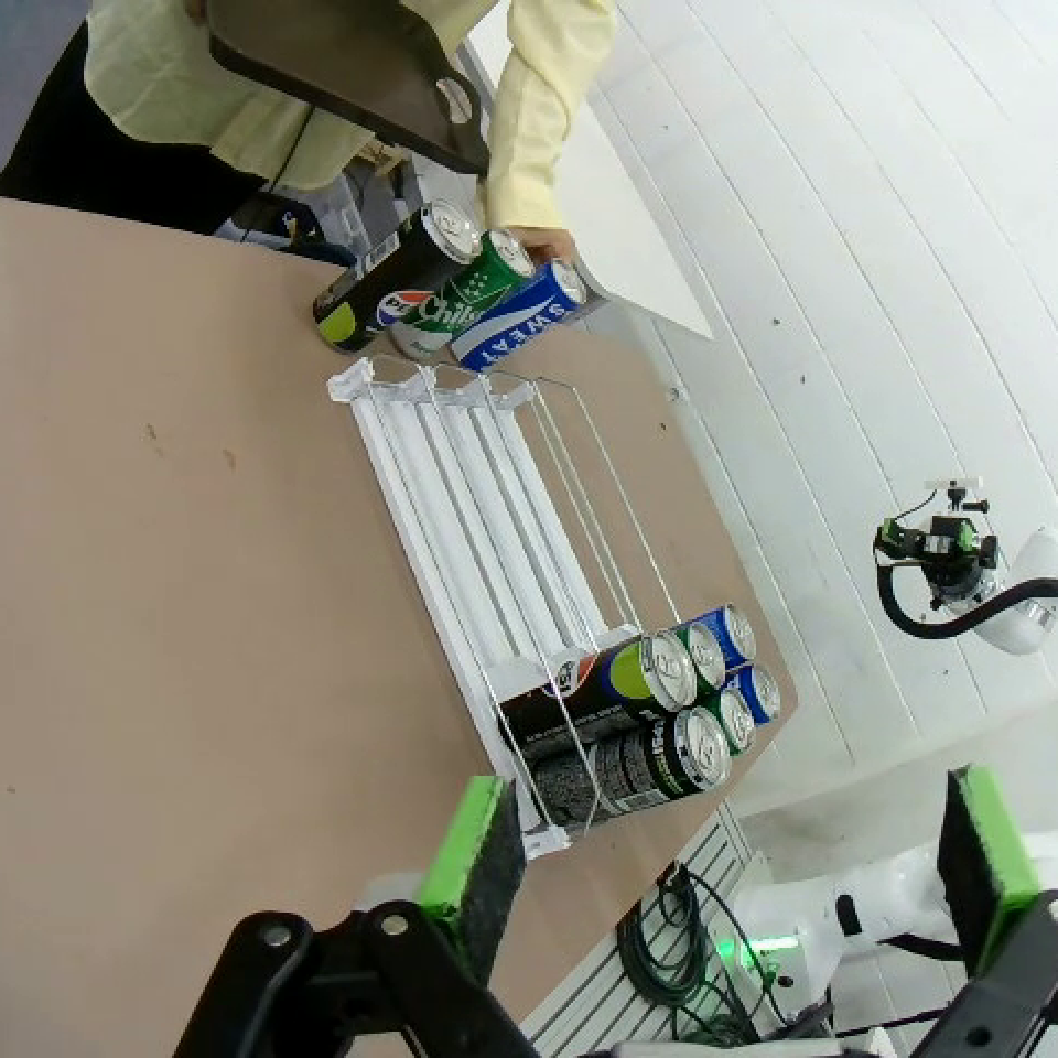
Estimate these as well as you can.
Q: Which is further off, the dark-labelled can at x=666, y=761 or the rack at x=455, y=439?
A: I'd go with the rack.
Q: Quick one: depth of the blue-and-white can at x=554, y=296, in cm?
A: It's about 68.2 cm away.
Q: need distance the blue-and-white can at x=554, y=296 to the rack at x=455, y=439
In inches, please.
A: Estimated: 6.1 in.
